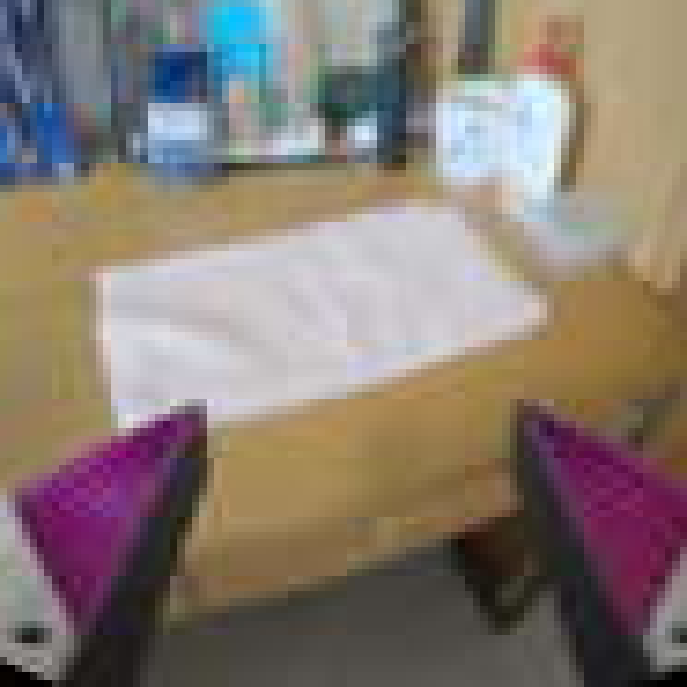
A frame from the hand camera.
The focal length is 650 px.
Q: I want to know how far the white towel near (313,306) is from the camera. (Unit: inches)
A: The white towel near (313,306) sits about 21.5 in away.
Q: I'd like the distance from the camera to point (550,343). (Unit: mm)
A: Roughly 524 mm.
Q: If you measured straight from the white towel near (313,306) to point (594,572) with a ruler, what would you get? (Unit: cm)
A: That's roughly 45.9 cm.
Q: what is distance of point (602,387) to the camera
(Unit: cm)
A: Close to 49.4 cm.
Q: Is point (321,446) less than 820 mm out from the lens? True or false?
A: true
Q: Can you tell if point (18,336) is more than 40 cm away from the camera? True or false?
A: true
